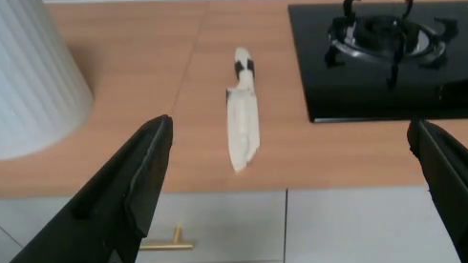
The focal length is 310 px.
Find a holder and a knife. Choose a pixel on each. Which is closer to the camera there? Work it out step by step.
Holder: at (13, 58), depth ≈ 31.9 cm
Knife: at (242, 120), depth ≈ 37.6 cm
Depths: 31.9 < 37.6
Closer to the camera: holder
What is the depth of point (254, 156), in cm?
35.2
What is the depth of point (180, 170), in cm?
34.4
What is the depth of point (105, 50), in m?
0.51
